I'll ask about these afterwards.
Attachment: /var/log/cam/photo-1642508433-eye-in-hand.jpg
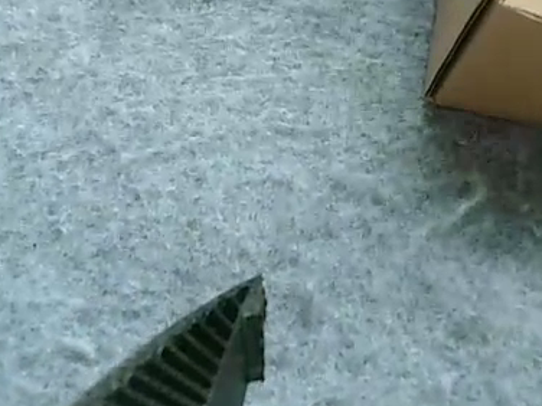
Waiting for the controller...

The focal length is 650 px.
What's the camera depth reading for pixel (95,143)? about 17.6 centimetres
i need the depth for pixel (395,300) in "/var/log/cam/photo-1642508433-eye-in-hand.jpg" about 16.5 centimetres
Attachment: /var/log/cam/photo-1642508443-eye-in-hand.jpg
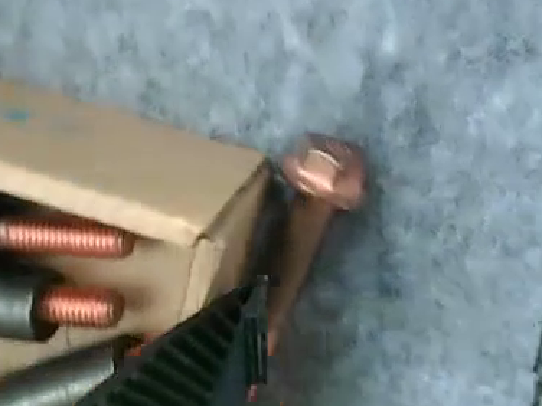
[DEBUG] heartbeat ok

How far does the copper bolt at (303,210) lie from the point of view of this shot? about 13.9 centimetres
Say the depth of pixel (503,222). about 14.4 centimetres
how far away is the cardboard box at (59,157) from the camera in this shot about 11.4 centimetres
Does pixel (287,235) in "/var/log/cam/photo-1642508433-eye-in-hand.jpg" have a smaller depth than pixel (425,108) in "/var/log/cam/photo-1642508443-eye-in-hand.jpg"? no
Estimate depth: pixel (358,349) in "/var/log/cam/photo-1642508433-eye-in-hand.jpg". about 16.1 centimetres
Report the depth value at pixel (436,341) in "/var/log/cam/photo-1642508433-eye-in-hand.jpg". about 16.2 centimetres
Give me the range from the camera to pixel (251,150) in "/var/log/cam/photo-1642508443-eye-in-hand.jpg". about 15.0 centimetres
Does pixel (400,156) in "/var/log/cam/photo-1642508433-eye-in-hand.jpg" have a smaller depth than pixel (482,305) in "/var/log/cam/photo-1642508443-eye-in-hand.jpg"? no
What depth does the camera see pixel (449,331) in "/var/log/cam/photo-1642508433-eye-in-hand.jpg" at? about 16.3 centimetres
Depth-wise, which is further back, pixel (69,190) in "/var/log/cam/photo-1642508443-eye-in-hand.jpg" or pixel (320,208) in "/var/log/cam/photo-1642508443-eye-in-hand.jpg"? pixel (320,208) in "/var/log/cam/photo-1642508443-eye-in-hand.jpg"
